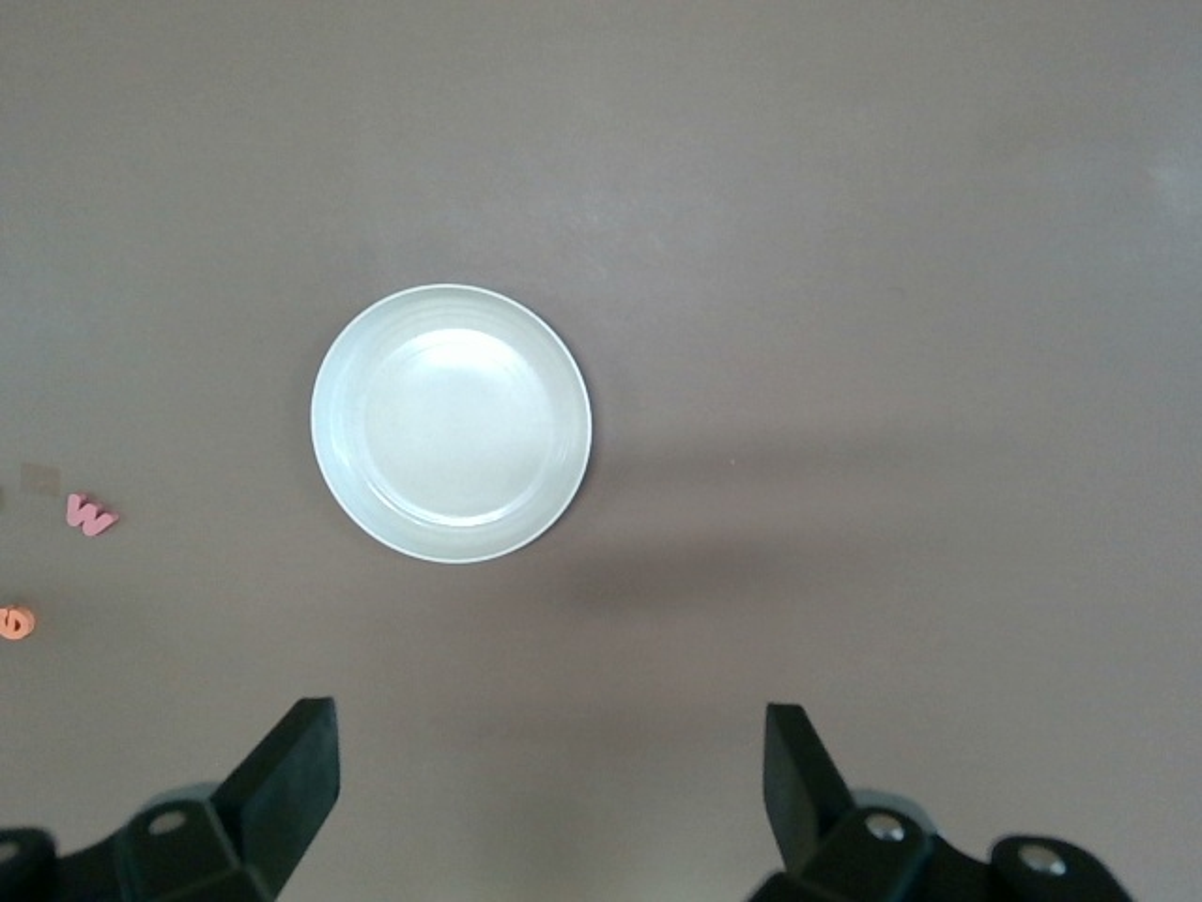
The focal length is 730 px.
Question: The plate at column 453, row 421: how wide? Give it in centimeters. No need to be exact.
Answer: 20 cm.

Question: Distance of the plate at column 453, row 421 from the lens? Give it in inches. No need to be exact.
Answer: 21 in.

